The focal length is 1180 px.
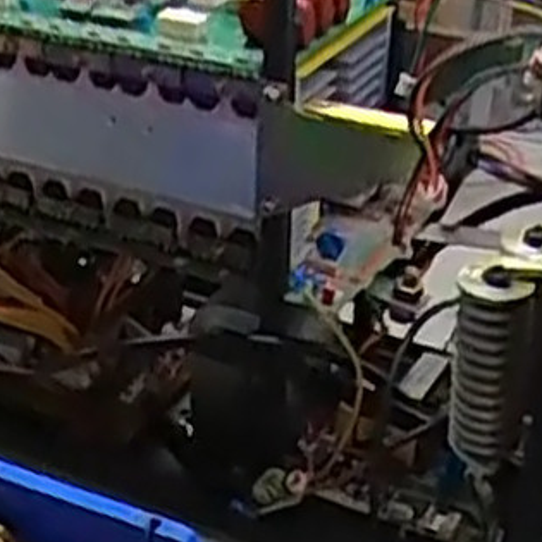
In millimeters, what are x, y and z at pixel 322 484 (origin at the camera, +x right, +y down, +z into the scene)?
(28, 115, 632)

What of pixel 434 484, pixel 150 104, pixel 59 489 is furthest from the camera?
pixel 434 484

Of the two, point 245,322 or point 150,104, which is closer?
point 150,104

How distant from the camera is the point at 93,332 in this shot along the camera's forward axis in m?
0.689

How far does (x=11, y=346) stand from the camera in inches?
27.87

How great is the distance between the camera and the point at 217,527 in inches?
24.81

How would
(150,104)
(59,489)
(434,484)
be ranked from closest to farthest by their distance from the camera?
1. (59,489)
2. (150,104)
3. (434,484)

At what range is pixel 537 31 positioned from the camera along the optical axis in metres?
0.534

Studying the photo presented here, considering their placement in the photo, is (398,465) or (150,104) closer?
(150,104)

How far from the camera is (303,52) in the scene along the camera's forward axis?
0.553 metres

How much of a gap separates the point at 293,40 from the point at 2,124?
0.608 feet

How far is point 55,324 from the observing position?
0.661m

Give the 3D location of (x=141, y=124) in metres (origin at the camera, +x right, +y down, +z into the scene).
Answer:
(-0.064, -0.072, 0.595)

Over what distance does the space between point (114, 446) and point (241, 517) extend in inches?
3.82

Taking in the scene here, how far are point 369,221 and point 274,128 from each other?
11.1 cm

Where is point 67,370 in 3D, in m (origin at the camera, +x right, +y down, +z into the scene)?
(-0.121, 0.059, 0.696)

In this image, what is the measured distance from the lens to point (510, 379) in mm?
540

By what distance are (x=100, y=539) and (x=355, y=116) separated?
0.221 metres

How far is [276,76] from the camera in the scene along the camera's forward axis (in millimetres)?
539

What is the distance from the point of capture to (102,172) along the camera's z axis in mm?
631

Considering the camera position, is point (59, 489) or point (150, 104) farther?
point (150, 104)

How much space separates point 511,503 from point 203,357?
185mm

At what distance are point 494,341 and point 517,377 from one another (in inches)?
0.88
